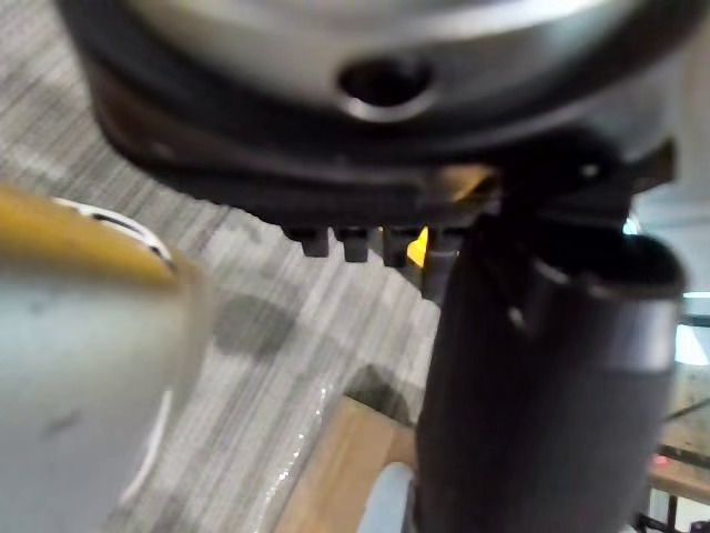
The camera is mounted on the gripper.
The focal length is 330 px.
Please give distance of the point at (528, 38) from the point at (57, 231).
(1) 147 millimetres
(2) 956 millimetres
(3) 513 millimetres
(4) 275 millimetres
(1)
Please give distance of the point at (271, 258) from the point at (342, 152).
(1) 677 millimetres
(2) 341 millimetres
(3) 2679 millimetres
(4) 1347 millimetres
(1)
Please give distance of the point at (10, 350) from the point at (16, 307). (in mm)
12 millimetres
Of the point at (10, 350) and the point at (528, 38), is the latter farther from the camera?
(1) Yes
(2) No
(2)
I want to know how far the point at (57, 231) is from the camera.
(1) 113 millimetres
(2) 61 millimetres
(1)
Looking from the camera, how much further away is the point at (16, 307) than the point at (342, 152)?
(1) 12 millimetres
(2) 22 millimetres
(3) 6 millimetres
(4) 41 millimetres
(4)
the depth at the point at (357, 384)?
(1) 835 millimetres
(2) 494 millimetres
(1)
